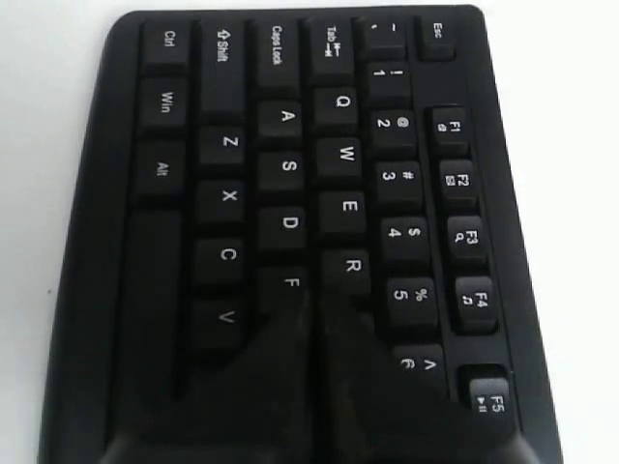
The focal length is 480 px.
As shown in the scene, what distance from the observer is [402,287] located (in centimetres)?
14.1

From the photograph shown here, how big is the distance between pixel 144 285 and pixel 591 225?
155mm

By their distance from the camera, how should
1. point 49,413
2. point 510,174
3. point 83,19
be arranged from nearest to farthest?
1. point 49,413
2. point 510,174
3. point 83,19

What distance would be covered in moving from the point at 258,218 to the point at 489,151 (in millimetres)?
80

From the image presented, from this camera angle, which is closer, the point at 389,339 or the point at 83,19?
the point at 389,339

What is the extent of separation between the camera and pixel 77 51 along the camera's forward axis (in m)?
0.185

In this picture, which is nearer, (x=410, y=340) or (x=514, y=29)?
(x=410, y=340)

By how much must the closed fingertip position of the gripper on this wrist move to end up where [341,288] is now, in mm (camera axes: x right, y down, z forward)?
(8, -11, 21)

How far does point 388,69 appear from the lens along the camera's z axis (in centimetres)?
16.4

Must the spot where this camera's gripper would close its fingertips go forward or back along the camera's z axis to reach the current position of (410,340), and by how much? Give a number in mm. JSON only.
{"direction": "forward", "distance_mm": 18}

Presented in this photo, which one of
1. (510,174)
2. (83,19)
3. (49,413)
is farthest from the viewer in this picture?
(83,19)

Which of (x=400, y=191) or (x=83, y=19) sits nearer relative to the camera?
(x=400, y=191)

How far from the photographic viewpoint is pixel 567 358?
0.524 feet

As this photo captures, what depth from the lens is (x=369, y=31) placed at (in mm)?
169

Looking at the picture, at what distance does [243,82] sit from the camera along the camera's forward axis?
0.530ft

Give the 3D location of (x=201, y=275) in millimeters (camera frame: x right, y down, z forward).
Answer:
(-32, 19, 141)

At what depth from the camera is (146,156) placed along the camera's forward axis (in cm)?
15.4

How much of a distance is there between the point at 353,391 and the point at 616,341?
5.39 inches

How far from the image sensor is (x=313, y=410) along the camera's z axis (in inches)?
4.33

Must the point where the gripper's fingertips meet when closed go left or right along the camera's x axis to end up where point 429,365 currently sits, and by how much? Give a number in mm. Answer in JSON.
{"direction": "right", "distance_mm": 32}

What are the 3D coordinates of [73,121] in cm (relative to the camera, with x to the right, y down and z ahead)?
(-8.7, -3.3, 17.6)

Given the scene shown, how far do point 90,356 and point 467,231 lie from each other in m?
0.117

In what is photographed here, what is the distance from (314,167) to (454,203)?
4.5 cm

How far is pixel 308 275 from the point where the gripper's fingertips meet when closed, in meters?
0.028

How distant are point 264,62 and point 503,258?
101 mm

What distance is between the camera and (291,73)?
163 millimetres

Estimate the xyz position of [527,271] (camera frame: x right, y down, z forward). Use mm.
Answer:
(67, 18, 148)
